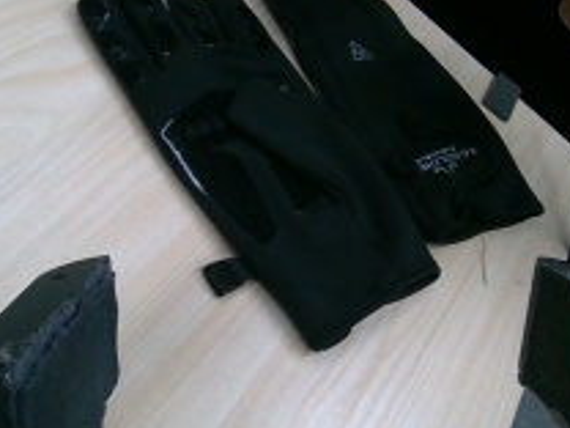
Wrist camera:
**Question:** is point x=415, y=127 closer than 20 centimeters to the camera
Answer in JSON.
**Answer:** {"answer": false}

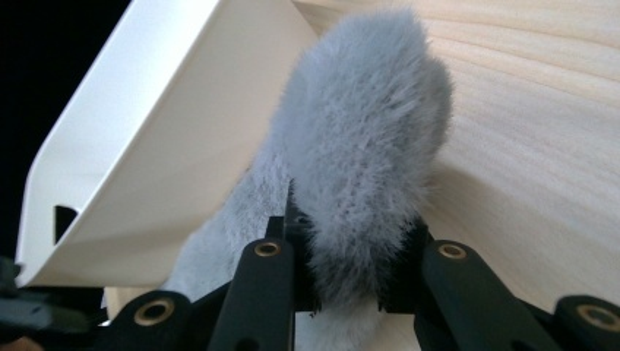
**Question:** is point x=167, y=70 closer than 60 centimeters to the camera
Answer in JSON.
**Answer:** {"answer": true}

